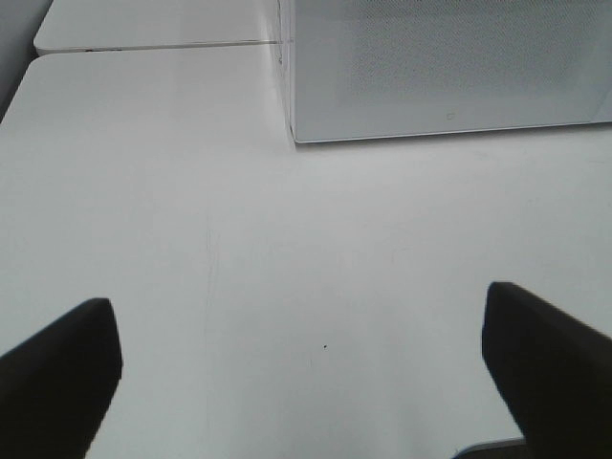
> How far is the point at column 420, row 138 from me, looking through this camera? Measure in inches. No need to be exact.
21 in
> What's the range from the camera to the point at column 562, row 264? Measure in inches. No need to be exact.
17 in
> Tell me the distance from the viewpoint to the point at column 577, row 184. Measure in inches. No need to be exact.
19 in
> is the point at column 552, row 318 nearer to camera compared to the point at column 97, row 184
yes
> Where along the depth axis is the point at column 341, row 191, counting from the camera? Measure in inches. No need to be exact.
19 in
> What distance separates the point at column 32, row 199 from the camera? Measure in inches. No need to be exact.
19 in
> Can you estimate how far the point at column 341, row 191 is from the point at column 32, row 199? Measure in inches. No need to be exact.
12 in
